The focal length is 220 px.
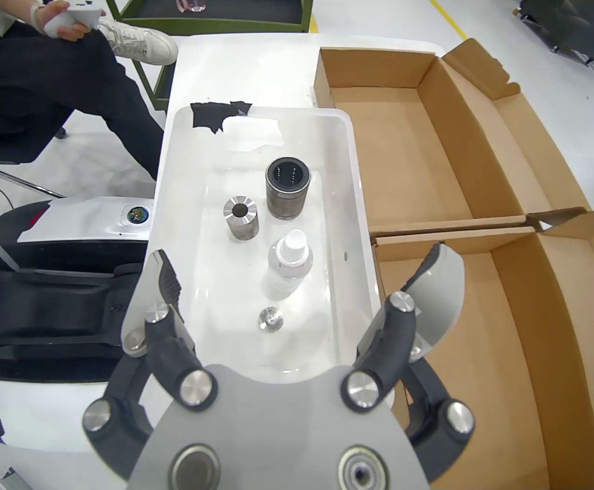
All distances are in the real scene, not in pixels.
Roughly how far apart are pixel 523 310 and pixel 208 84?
0.59m

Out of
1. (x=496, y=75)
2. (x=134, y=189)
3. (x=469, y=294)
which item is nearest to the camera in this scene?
(x=469, y=294)

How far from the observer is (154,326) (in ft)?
0.25

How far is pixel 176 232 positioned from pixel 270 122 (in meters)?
0.17

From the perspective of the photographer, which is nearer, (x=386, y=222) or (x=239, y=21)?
(x=386, y=222)

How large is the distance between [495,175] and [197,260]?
0.41 m

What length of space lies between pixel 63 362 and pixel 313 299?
2.124 feet

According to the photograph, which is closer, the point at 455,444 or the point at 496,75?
the point at 455,444

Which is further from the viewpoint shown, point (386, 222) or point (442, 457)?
point (386, 222)

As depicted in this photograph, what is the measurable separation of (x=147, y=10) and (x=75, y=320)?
1058mm

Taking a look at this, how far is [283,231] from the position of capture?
300mm

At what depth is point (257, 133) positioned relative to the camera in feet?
0.89

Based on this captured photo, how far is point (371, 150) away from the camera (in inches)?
13.87

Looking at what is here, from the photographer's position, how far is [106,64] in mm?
490

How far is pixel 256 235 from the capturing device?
296 millimetres

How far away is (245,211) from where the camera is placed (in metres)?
0.25

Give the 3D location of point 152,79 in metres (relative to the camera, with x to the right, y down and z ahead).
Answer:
(-0.705, -0.789, 1.094)

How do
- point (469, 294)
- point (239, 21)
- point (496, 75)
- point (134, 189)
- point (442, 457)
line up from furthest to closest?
point (134, 189) > point (239, 21) > point (496, 75) > point (469, 294) > point (442, 457)

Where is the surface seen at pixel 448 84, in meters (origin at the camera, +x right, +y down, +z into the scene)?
(0.257, -0.242, 0.341)

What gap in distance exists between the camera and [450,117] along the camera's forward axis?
1.127 feet

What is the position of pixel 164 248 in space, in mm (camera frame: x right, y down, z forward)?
(-120, 14, 210)

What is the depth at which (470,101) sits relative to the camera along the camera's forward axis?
1.073 feet

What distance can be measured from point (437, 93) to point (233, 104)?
0.35 m
